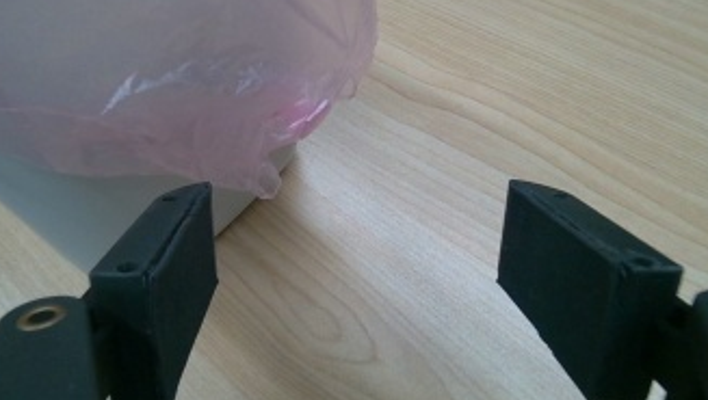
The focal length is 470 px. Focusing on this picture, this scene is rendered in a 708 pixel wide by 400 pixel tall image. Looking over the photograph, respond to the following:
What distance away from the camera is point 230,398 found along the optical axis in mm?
149

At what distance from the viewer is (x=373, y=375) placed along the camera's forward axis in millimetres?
156

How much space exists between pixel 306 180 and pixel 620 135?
0.476 feet

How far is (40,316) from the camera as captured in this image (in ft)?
0.21

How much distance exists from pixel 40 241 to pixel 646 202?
9.61 inches

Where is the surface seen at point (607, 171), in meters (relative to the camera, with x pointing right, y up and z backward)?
(0.109, 0.012, -0.210)

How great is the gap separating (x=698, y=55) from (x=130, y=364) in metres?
0.30

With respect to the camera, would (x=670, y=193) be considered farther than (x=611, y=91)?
No

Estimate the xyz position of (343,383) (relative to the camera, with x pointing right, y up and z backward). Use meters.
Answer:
(-0.004, -0.060, -0.154)

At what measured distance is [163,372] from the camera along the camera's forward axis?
70 mm

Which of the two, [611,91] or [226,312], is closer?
[226,312]

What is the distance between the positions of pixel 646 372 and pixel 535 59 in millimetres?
204

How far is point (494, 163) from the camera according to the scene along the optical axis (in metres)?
0.21

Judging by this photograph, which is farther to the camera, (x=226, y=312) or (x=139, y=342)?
(x=226, y=312)

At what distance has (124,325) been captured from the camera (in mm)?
67

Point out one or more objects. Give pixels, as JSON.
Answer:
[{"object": "bin", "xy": [98, 210]}, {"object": "bag", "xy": [130, 31]}]

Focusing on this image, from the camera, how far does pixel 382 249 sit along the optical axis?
0.18 meters

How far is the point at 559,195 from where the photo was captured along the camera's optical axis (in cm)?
9.7
